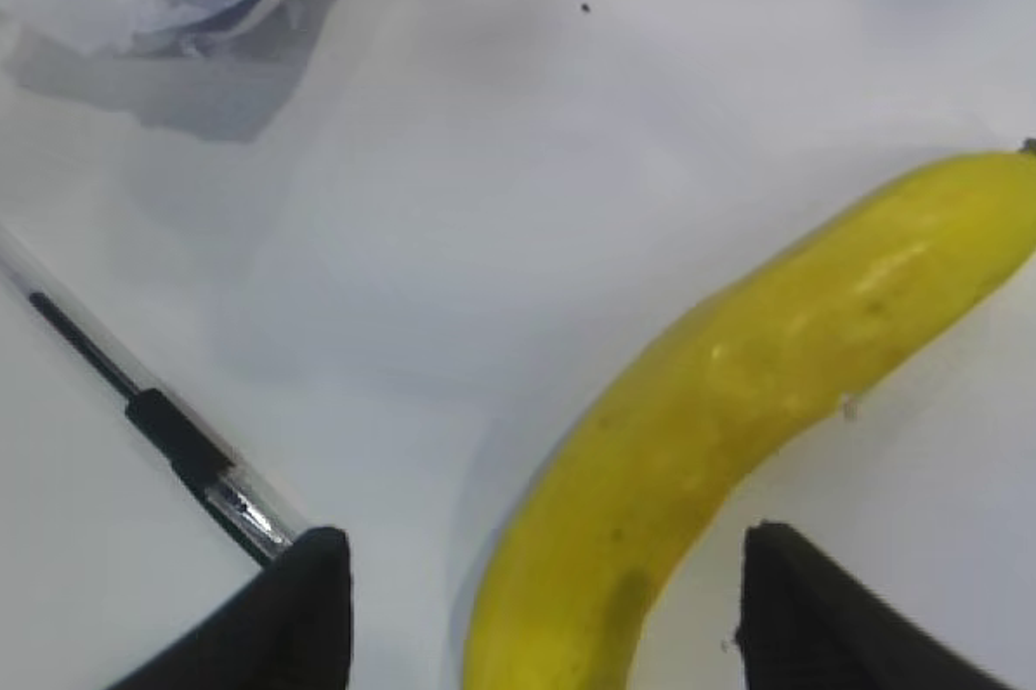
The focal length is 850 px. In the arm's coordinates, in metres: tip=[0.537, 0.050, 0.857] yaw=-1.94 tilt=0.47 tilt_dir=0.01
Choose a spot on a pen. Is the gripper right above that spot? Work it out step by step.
Pen: pixel (222, 484)
Going straight down, the gripper lands at: (587, 538)
Error right in the image ≈ -0.094 m
Error up in the image ≈ 0.007 m
Image right, in the arm's axes = (cos(yaw), sin(yaw)) = (cos(-1.94), sin(-1.94)) = (-0.361, -0.933)
Image up, in the arm's axes = (-sin(yaw), cos(yaw)) = (0.933, -0.361)
Move = error right × image right + error up × image up = -0.094 × (-0.361, -0.933) + 0.007 × (0.933, -0.361) = (0.040, 0.085) m
Target = tip + move = (0.537, 0.050) + (0.040, 0.085) = (0.577, 0.135) m
Distance to move = √(0.040² + 0.085²) = 0.094 m
Lined up (within 0.02 m)? 0.094 ≥ 0.02, so no
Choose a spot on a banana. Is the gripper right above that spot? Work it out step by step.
Banana: pixel (804, 333)
Going straight down, the gripper lands at: (587, 538)
Error right in the image ≈ 0.042 m
Error up in the image ≈ 0.041 m
Image right, in the arm's axes = (cos(yaw), sin(yaw)) = (cos(-1.94), sin(-1.94)) = (-0.361, -0.933)
Image up, in the arm's axes = (-sin(yaw), cos(yaw)) = (0.933, -0.361)
Move = error right × image right + error up × image up = 0.042 × (-0.361, -0.933) + 0.041 × (0.933, -0.361) = (0.023, -0.054) m
Target = tip + move = (0.537, 0.050) + (0.023, -0.054) = (0.560, -0.004) m
Distance to move = √(0.023² + (-0.054)²) = 0.059 m
Lined up (within 0.02 m)? 0.059 ≥ 0.02, so no
